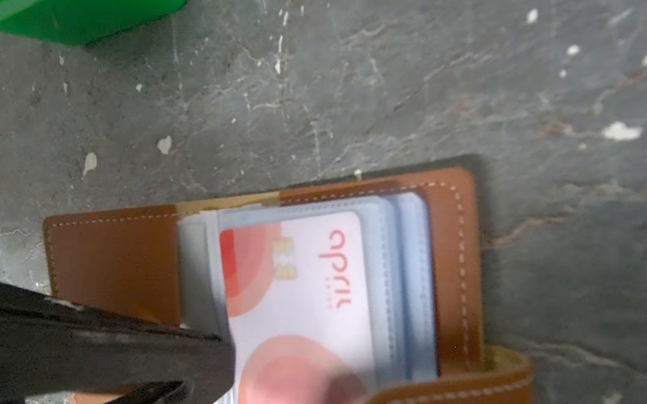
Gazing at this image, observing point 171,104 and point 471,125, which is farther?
point 171,104

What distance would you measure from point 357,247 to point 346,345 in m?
0.03

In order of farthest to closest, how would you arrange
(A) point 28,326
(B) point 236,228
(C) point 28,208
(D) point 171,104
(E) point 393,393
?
(C) point 28,208
(D) point 171,104
(B) point 236,228
(A) point 28,326
(E) point 393,393

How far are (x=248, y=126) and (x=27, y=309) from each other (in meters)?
0.08

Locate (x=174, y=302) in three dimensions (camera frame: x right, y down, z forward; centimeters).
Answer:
(-5.2, 3.3, 13.0)

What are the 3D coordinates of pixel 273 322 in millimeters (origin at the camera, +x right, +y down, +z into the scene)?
(-15, 35, 112)

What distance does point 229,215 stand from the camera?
12.3 cm

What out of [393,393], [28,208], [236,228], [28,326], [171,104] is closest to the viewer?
[393,393]

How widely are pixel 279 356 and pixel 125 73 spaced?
12.8 cm

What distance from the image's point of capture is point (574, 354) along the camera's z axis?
8.4cm

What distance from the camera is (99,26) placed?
0.15 metres

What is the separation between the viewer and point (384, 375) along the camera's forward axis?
3.68 inches

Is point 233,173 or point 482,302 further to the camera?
point 233,173

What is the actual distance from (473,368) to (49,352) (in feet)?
0.33

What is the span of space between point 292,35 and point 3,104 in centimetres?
19.2

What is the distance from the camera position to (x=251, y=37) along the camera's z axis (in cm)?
13.2

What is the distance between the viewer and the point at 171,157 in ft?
0.49

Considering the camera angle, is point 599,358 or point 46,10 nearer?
point 599,358

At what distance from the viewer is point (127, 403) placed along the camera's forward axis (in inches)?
4.49

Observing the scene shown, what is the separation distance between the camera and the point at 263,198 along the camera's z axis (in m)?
0.12

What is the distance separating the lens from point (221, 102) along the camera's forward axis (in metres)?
0.14

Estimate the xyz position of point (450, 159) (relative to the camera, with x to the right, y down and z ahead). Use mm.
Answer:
(33, -10, 99)

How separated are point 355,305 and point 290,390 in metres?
0.03
